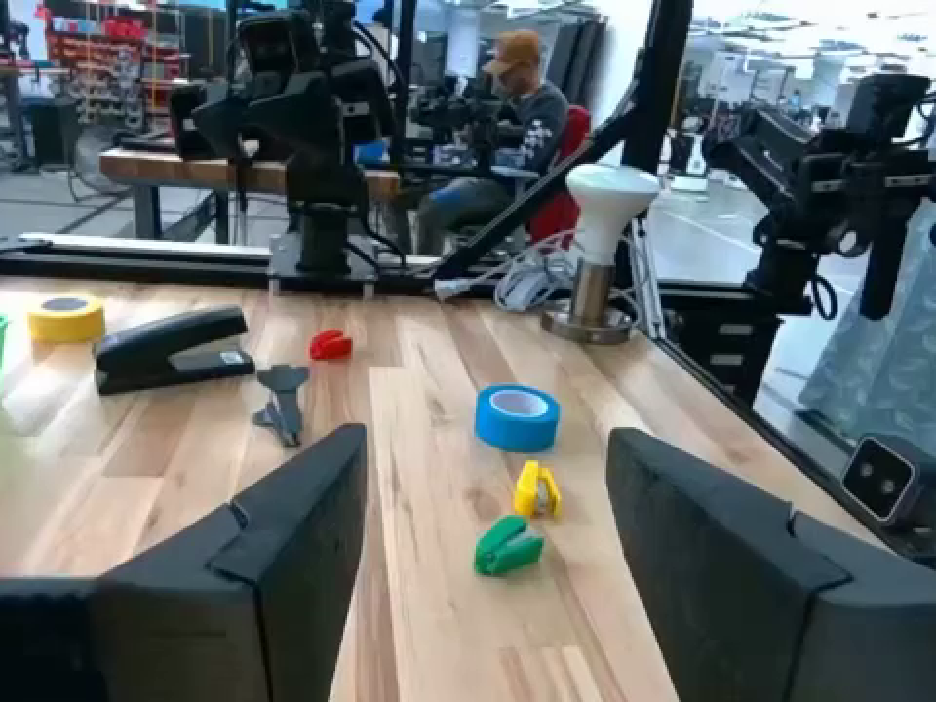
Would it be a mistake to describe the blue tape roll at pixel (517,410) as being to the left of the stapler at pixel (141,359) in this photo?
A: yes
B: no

A

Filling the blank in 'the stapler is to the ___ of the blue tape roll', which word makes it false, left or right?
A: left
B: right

B

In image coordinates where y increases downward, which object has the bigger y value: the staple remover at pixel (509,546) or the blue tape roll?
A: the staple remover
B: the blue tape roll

A

